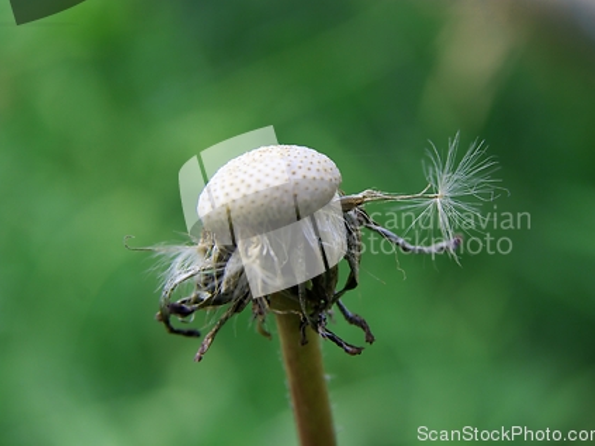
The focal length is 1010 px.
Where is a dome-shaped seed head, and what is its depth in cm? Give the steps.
Position in the image: (267, 189)
Opposite edges: (197, 208), (336, 169)
Apparent span = sqrt((336 - 197)**2 + (208 - 169)**2) = 144 px
True span ~ 1.2 cm
Depth = focal length * true span / apparent span = 1010 * 1.2 / 144 = 8.4 cm
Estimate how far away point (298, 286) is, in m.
0.086
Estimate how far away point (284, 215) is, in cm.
8.4
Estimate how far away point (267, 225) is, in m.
0.084
